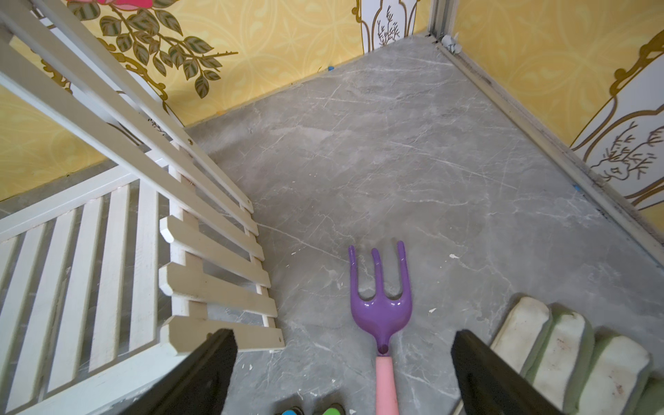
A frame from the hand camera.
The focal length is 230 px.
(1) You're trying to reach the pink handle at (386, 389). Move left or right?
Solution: right
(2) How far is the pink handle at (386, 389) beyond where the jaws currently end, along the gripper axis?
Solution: 6.9 cm
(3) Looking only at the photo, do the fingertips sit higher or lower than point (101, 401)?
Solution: higher
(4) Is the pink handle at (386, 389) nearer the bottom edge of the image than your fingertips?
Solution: yes
